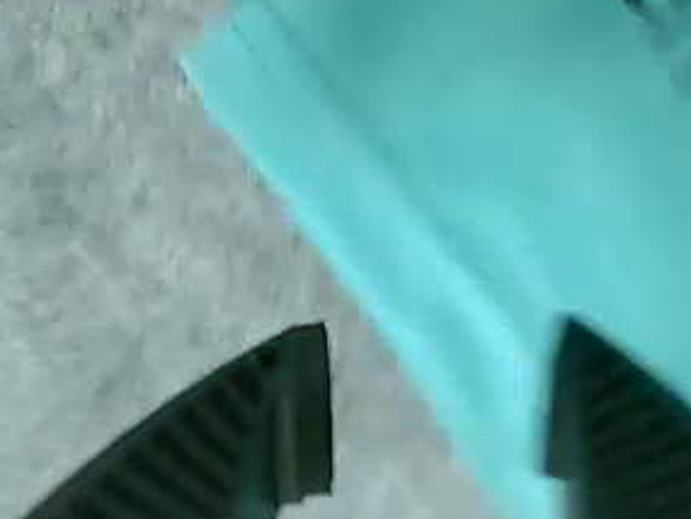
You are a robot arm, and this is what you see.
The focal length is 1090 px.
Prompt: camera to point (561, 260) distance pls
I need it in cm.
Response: It's about 18.0 cm away.

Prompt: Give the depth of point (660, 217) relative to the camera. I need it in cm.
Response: The depth is 17.7 cm.

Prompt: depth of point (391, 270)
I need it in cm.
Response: Depth: 18.5 cm.

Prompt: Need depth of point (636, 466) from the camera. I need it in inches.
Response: Point (636, 466) sits about 4.1 in away.

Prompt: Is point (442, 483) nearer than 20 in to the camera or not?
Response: yes

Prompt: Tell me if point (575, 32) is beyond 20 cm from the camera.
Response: no

